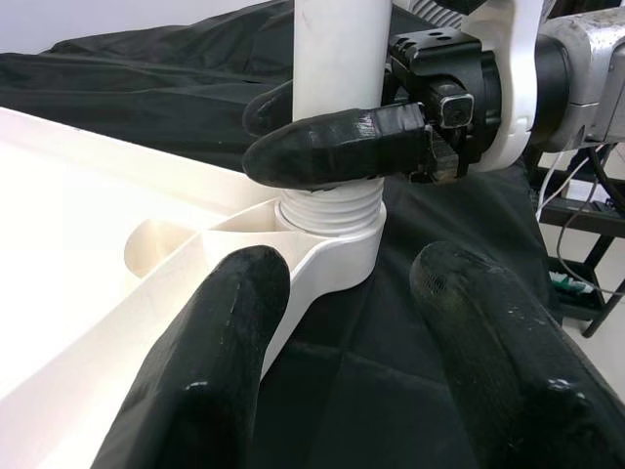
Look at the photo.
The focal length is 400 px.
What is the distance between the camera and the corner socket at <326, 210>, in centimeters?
18.6cm
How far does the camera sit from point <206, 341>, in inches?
2.4in
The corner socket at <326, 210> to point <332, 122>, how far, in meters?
0.053m
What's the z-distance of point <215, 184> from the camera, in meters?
0.241m
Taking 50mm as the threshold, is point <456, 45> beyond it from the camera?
yep
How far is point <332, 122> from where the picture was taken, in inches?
5.6in
